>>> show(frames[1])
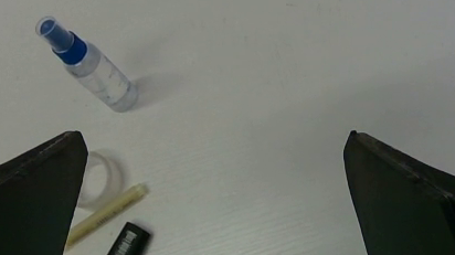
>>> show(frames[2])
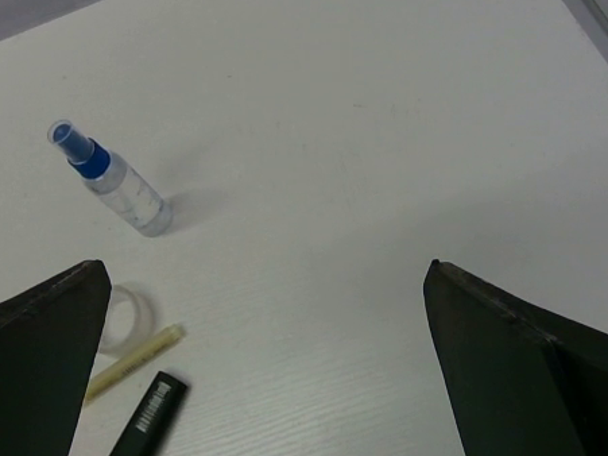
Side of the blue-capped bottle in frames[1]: left.
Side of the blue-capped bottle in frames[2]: left.
